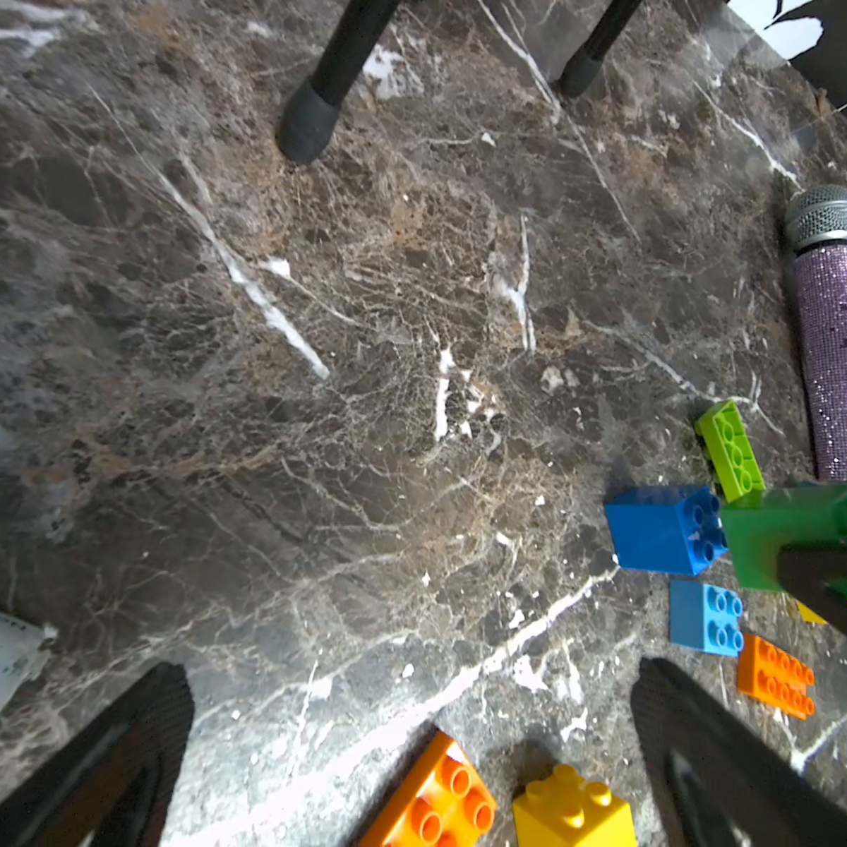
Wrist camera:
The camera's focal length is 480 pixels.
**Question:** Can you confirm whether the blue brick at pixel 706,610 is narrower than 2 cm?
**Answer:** No.

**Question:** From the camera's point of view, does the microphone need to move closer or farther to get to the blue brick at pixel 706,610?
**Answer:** closer

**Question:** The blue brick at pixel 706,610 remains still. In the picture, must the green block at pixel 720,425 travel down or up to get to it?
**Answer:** down

